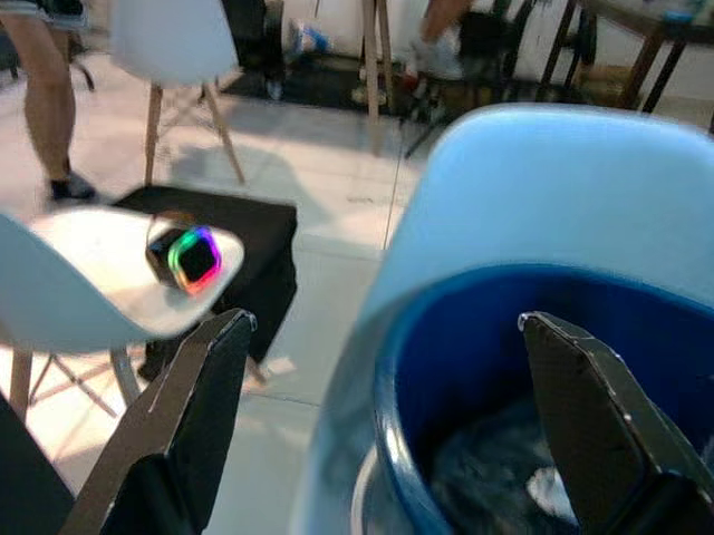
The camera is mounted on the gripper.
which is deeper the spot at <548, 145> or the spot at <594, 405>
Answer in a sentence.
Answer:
The spot at <548, 145> is the more distant one.
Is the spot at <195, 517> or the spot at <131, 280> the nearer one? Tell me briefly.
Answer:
Closer: the spot at <195, 517>
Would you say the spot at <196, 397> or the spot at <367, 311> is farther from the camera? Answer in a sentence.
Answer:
I think the spot at <367, 311>.
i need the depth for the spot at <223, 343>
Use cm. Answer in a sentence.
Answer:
That's 9.0 centimetres.
